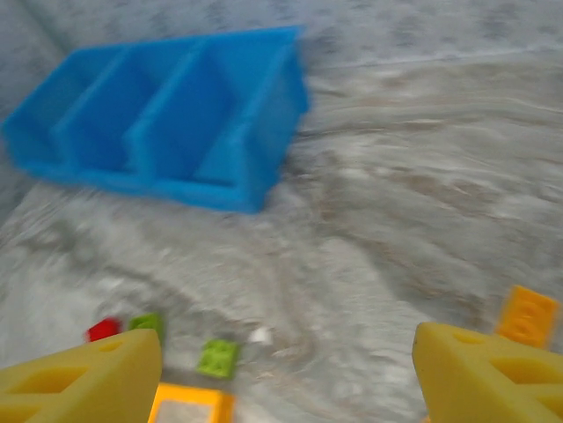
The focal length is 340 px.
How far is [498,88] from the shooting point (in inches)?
16.99

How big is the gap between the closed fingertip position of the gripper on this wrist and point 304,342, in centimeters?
25.5

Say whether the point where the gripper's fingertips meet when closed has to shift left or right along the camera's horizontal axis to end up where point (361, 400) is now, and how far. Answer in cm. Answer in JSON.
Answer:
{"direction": "right", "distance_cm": 6.7}

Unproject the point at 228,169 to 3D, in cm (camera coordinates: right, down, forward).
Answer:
(-7.8, -6.0, 49.0)

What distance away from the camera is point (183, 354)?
0.36m

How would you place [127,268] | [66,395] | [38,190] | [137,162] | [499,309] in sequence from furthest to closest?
[38,190] → [127,268] → [137,162] → [499,309] → [66,395]

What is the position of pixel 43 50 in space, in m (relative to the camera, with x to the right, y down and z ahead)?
(-0.475, -0.320, 0.675)

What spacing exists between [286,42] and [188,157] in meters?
0.20

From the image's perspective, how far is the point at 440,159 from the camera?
0.40 m

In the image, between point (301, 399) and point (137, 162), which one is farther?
point (137, 162)

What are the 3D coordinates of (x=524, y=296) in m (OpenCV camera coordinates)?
(0.197, 0.069, 0.277)

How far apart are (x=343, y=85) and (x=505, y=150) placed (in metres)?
0.24

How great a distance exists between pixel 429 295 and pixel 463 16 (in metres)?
0.38

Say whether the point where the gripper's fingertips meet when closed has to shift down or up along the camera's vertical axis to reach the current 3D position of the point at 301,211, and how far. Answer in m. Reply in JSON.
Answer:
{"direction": "up", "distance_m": 0.036}

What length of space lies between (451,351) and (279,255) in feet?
1.06

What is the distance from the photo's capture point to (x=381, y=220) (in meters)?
0.38

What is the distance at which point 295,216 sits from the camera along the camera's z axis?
0.41 meters

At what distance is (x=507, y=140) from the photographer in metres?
0.39

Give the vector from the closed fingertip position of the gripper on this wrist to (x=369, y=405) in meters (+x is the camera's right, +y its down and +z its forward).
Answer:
(0.072, 0.128, 0.194)

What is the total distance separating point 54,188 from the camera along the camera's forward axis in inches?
23.64

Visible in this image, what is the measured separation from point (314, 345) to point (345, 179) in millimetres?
199

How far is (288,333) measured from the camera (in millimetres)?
340

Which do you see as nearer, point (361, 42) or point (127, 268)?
point (127, 268)

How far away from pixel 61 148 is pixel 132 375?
1.687 ft

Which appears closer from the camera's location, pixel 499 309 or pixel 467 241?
pixel 499 309

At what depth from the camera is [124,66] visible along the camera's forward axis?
0.55 m

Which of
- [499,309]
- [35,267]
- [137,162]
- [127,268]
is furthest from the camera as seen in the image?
[35,267]
